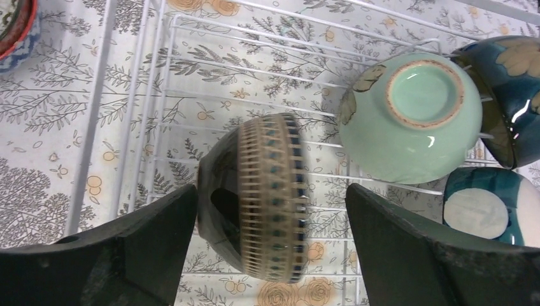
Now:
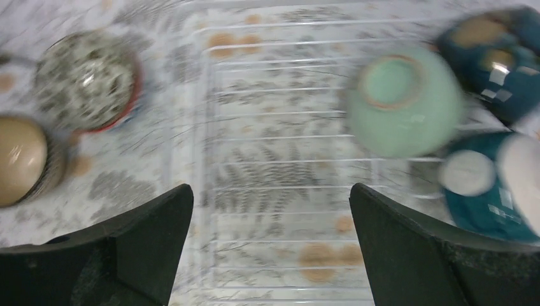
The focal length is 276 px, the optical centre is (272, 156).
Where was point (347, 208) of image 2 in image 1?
[319, 231]
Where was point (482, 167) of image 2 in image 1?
[495, 211]
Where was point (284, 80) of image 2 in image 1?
[261, 61]
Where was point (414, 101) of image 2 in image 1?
[445, 123]
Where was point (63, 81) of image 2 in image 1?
out of view
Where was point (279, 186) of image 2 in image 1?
hidden
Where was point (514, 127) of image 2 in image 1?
[514, 168]
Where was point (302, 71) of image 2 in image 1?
[284, 54]
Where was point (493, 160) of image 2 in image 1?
[507, 205]
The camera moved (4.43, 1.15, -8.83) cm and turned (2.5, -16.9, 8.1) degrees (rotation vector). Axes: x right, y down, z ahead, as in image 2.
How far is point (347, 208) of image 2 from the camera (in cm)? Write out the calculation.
In image 1: (319, 231)
Lens distortion: small
Without the rotation = (319, 231) rotated by (-2.5, 16.9, -8.1) degrees = (424, 239)
Shift in x = 424 - 347 = 77 px
Pixels from centre = 424 - 272 = 152 px
Depth = (focal length · move right - pixels from centre · move ahead) / shift = (276 · 4.43 - 152 · (-8.83)) / 77 = (1222.68 - (-1342.16)) / 77 = 2564.84 / 77 = 33.3 cm
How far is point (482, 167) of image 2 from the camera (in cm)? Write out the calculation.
In image 1: (495, 211)
Lens distortion: small
Without the rotation = (495, 211) rotated by (-2.5, 16.9, -8.1) degrees = (692, 196)
Shift in x = 692 - 482 = 210 px
Pixels from centre = 692 - 272 = 420 px
Depth = (focal length · move right - pixels from centre · move ahead) / shift = (276 · 4.43 - 420 · (-8.83)) / 210 = (1222.68 - (-3708.6)) / 210 = 4931.28 / 210 = 23.5 cm
